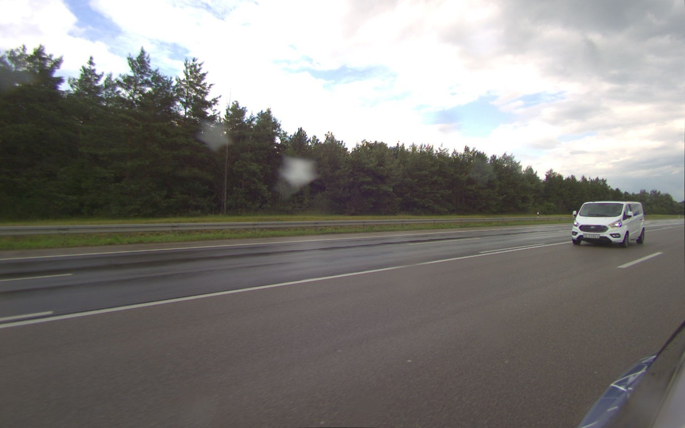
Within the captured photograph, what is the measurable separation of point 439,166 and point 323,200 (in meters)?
16.8

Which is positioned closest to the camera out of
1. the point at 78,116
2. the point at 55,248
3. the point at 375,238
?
the point at 55,248

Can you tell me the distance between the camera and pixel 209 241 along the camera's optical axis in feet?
50.3

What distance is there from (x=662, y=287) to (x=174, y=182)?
32.5 meters

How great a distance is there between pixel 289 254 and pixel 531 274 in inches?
269

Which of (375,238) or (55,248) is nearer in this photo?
(55,248)

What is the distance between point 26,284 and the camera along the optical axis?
22.0 feet

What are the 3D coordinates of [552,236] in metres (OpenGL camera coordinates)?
(12.15, -1.46, -20.03)

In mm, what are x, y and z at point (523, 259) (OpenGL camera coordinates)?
(5525, -1433, -10539)

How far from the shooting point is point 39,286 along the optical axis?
258 inches

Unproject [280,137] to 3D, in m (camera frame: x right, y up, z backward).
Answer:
(-5.05, 6.10, -30.91)

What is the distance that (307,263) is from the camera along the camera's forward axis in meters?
9.66

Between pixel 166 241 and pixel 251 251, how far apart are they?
18.0ft

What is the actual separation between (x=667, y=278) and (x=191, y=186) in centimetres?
2640

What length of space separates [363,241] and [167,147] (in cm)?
1634

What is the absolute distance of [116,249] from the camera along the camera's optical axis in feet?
40.2

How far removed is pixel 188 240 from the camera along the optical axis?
15.9 metres

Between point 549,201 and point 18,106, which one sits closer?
point 18,106

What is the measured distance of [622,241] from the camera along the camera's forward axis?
16.8m

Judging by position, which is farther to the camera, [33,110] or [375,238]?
[33,110]

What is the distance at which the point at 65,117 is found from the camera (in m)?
25.9

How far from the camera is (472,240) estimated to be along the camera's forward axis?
661 inches

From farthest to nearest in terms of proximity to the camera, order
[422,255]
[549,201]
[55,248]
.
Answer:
1. [549,201]
2. [55,248]
3. [422,255]
